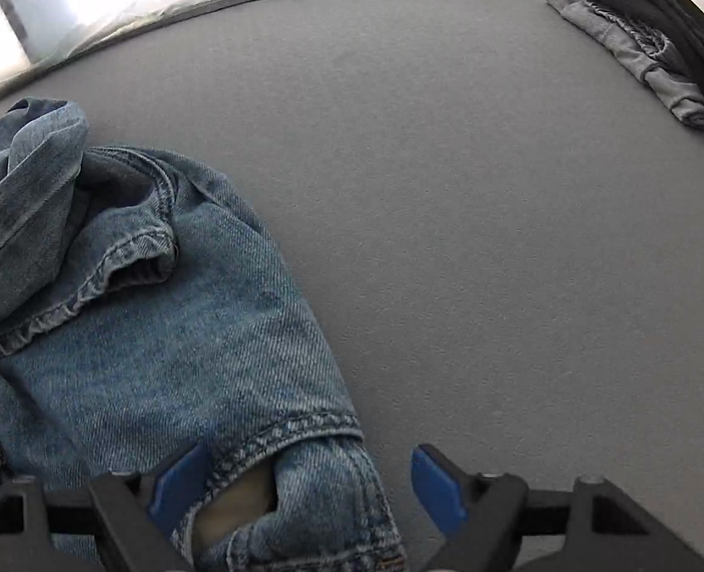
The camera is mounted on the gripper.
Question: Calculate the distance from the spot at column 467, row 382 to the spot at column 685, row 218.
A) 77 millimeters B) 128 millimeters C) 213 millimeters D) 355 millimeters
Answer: C)

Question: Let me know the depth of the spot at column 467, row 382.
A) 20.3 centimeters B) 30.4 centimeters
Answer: A)

